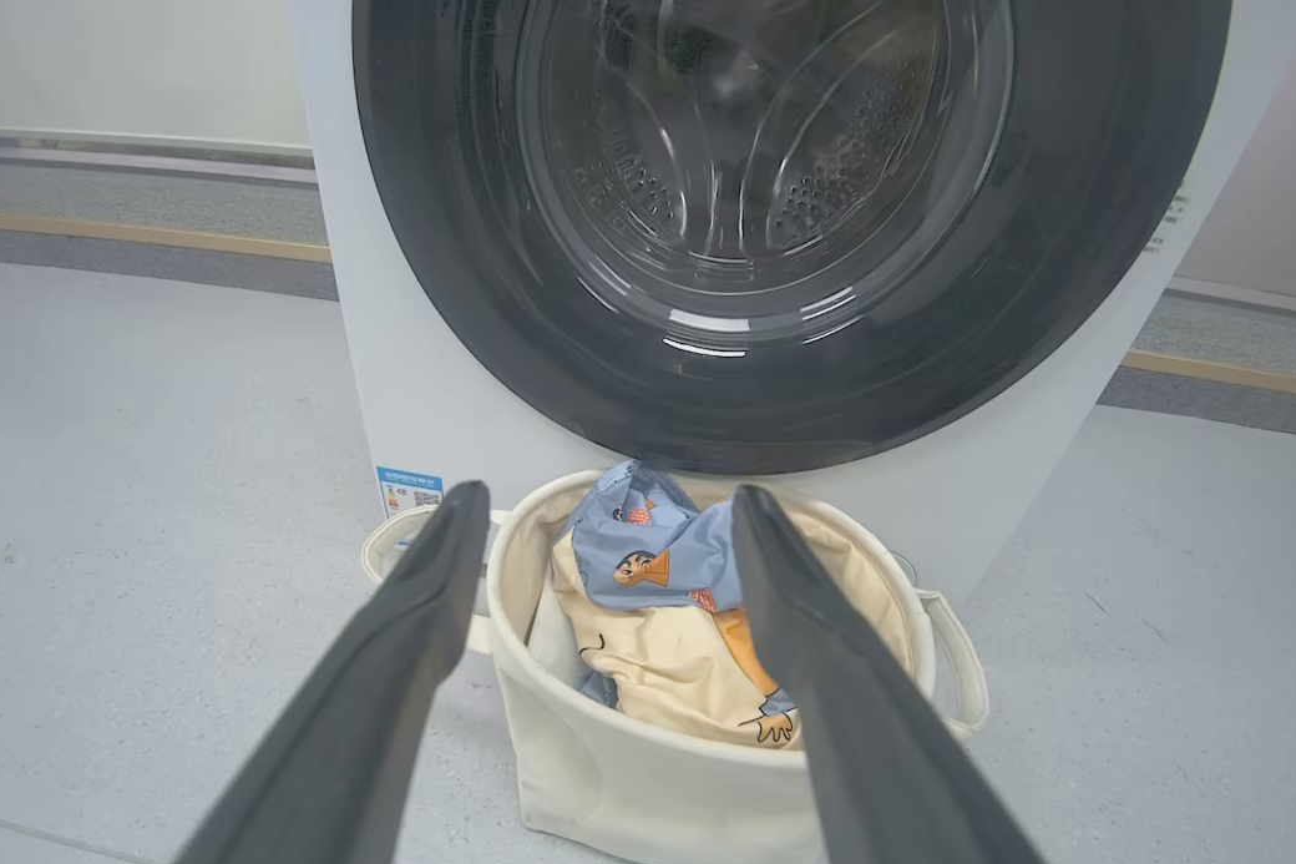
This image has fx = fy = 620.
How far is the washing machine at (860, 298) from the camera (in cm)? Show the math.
Actual size ≈ 60.4 cm
Endpoints: (340, 298), (1157, 298)
Size in pixels = 1157 - 340 = 817 px
Depth = focal length · actual size / size in pixels = 620 · 60.4 / 817 = 45.8 cm
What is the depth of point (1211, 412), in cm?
113.4
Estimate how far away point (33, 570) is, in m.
0.672
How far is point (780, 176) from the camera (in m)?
0.428
